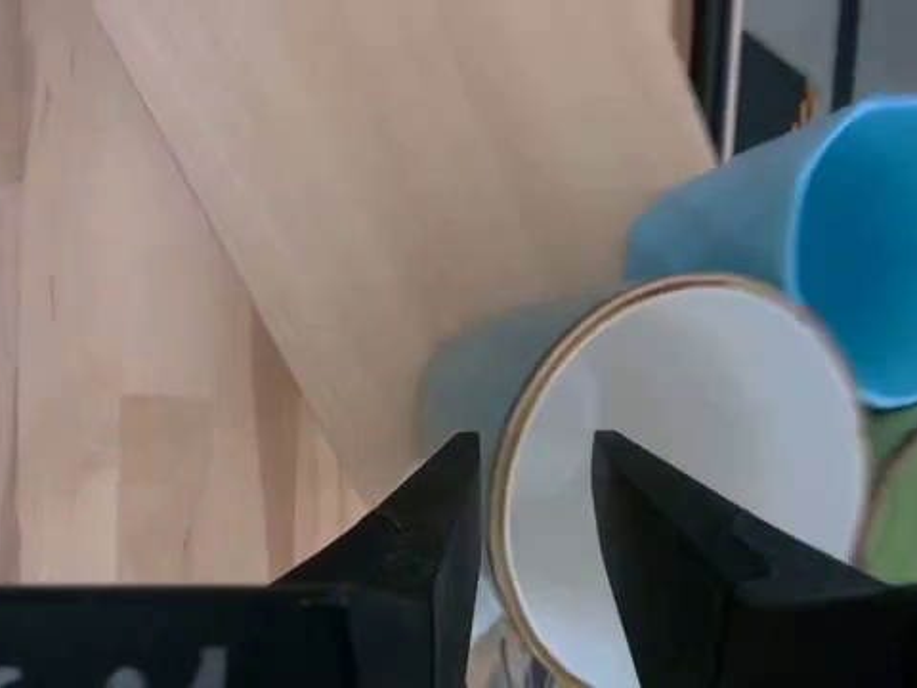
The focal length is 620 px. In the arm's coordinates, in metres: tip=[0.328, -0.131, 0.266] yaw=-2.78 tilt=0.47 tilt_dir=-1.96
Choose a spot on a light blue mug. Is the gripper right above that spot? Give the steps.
Light blue mug: pixel (889, 241)
Spot straight below the gripper: (398, 390)
Offset right in the picture ≈ 0.163 m
Offset up in the picture ≈ 0.054 m
Picture right, in the arm's axes = (cos(yaw), sin(yaw)) = (cos(-2.78), sin(-2.78)) = (-0.935, -0.354)
Picture up, in the arm's axes = (-sin(yaw), cos(yaw)) = (0.354, -0.935)
Move = offset right · picture right + offset up · picture up = 0.163 · (-0.935, -0.354) + 0.054 · (0.354, -0.935) = (-0.133, -0.108) m
Target = tip + move = (0.328, -0.131) + (-0.133, -0.108) = (0.195, -0.239) m
Length of the move = √((-0.133)² + (-0.108)²) = 0.171 m
Lined up (within 0.02 m)? 0.171 ≥ 0.02, so no
